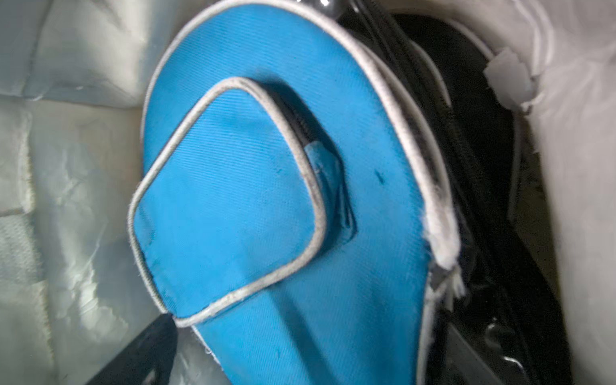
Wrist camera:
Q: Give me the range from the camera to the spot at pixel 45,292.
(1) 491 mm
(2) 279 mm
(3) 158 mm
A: (3) 158 mm
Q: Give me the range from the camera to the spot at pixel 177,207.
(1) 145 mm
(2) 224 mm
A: (1) 145 mm
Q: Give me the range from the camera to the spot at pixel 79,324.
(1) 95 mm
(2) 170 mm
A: (2) 170 mm
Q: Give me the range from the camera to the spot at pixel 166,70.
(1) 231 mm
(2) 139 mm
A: (2) 139 mm
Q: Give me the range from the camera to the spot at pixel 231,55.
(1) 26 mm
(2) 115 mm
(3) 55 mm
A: (2) 115 mm
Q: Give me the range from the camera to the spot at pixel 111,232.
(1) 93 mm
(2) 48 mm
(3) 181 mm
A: (3) 181 mm
